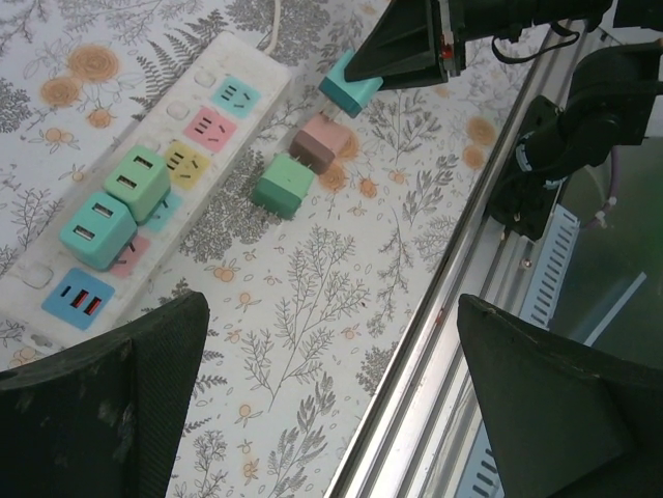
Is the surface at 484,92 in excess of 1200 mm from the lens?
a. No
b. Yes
a
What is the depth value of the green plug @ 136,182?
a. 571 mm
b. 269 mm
b
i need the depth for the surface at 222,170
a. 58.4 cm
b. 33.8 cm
b
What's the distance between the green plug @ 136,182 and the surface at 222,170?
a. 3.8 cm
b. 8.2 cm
b
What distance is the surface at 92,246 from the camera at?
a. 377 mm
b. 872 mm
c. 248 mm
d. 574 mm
c
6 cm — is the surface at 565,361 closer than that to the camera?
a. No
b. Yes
a
